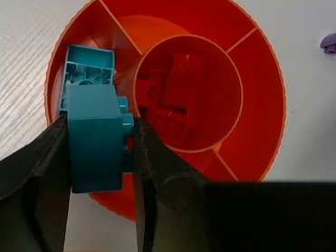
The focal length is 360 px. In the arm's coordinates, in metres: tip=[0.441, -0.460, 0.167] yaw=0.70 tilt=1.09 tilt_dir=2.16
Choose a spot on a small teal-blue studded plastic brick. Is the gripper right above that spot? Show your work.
Small teal-blue studded plastic brick: at (97, 148)
Spot straight below the gripper: (103, 123)
Error right in the picture ≈ -0.004 m
Error up in the picture ≈ -0.011 m
Picture right, in the arm's axes = (cos(yaw), sin(yaw)) = (cos(0.70), sin(0.70)) = (0.765, 0.644)
Picture up, in the arm's axes = (-sin(yaw), cos(yaw)) = (-0.644, 0.765)
Move = error right × picture right + error up × picture up = -0.004 × (0.765, 0.644) + (-0.011) × (-0.644, 0.765) = (0.004, -0.011) m
Target = tip + move = (0.441, -0.460) + (0.004, -0.011) = (0.445, -0.471) m
Distance to move = √(0.004² + (-0.011)²) = 0.012 m
Lined up (within 0.02 m)? 0.012 < 0.02, so yes
